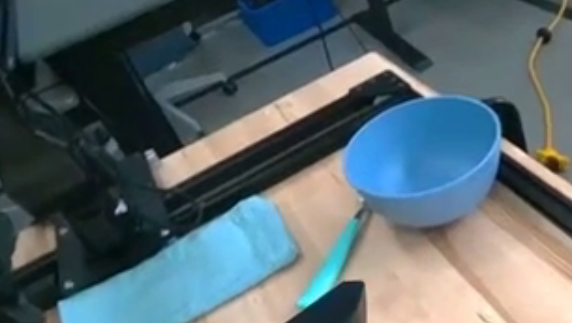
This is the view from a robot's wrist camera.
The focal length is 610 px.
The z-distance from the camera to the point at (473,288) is 19.3 inches.
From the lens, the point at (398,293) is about 20.4 inches away.
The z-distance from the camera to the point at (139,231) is 27.7 inches.
